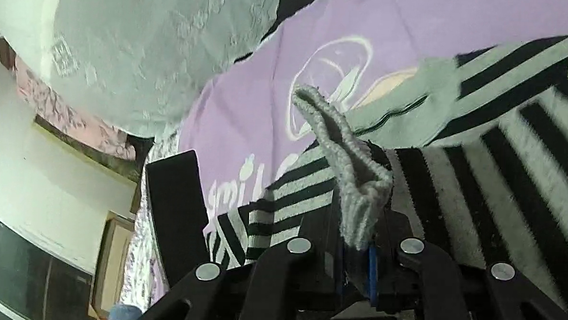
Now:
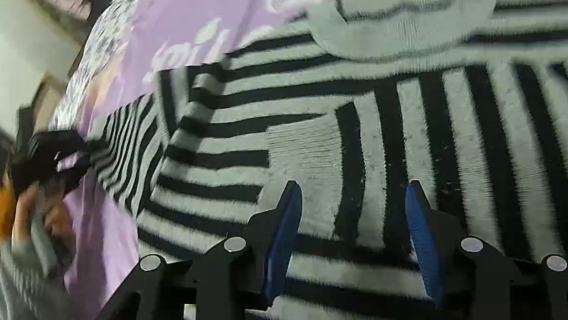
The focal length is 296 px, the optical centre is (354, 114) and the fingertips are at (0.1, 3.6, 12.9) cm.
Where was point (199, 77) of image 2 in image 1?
[251, 214]
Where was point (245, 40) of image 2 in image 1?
[279, 172]
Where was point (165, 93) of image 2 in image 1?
[227, 231]
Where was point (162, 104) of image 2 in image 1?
[227, 240]
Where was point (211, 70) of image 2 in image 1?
[259, 206]
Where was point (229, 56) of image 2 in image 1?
[270, 189]
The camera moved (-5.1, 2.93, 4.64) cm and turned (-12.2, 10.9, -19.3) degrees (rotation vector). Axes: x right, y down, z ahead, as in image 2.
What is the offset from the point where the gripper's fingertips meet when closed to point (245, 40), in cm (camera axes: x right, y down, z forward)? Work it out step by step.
In image 1: (279, 172)
Lens distortion: too large to triangulate
Depth by eye ≈ 30.3 cm
Right of the camera ≈ -12.0 cm
Down from the camera ≈ -8.0 cm
Offset = (right, down, depth) - fingertips = (-12.0, -8.0, 30.3) - (0.1, 3.6, 12.9) = (-12.1, -11.6, 17.4) cm
Would closing now pinch that exact spot? no
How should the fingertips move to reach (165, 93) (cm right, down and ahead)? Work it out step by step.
In image 1: (227, 231)
Lens distortion: too large to triangulate
Depth by eye ≈ 23.5 cm
Right of the camera ≈ -17.7 cm
Down from the camera ≈ -1.9 cm
Offset = (right, down, depth) - fingertips = (-17.7, -1.9, 23.5) - (0.1, 3.6, 12.9) = (-17.8, -5.5, 10.6) cm
Would closing now pinch that exact spot? no
